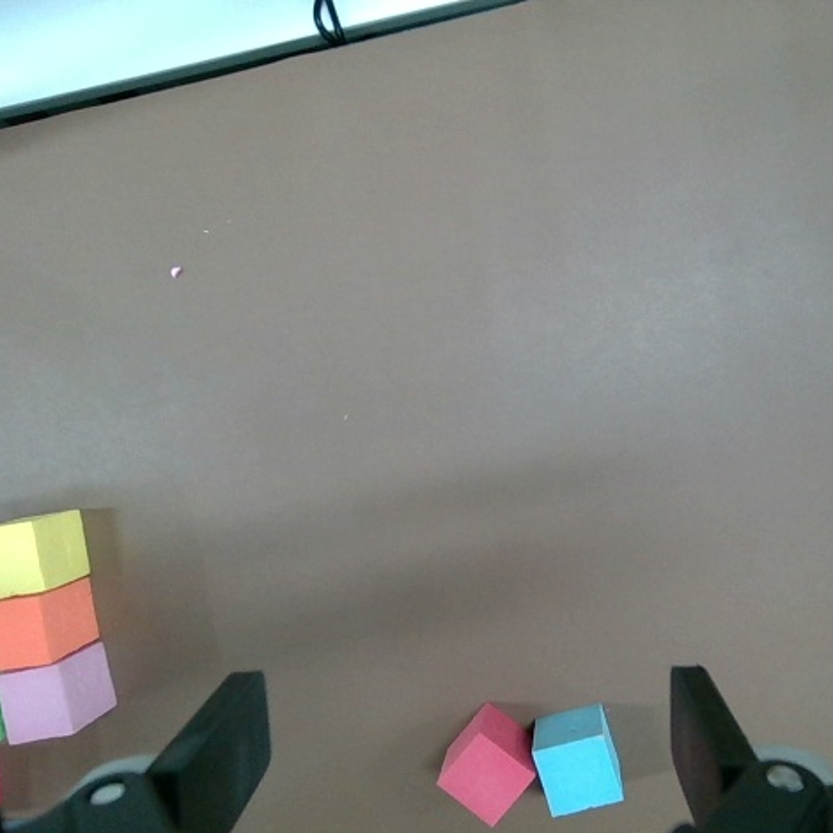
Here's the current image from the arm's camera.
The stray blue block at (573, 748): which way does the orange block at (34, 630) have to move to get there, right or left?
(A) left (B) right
(B) right
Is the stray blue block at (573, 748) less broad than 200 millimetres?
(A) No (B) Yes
(B) Yes
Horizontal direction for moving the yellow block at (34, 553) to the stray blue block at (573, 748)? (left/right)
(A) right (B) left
(A) right
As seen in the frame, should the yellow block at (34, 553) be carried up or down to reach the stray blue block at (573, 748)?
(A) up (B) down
(B) down
